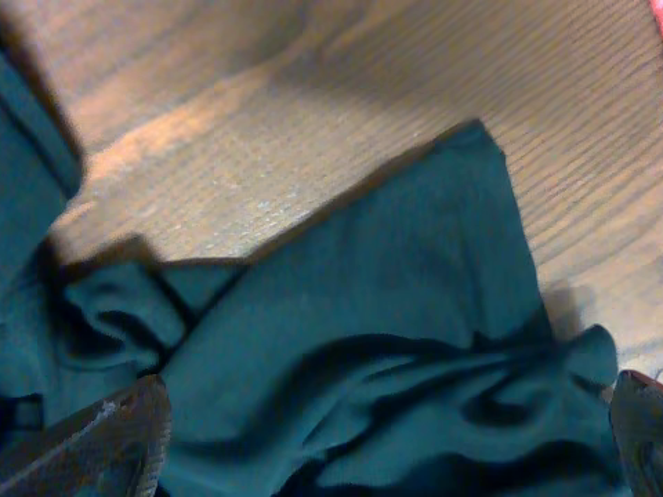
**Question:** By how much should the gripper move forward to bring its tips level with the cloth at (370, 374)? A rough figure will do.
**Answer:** Still 108mm.

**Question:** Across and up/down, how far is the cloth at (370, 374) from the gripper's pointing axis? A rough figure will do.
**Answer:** It's 9mm to the left and 83mm down.

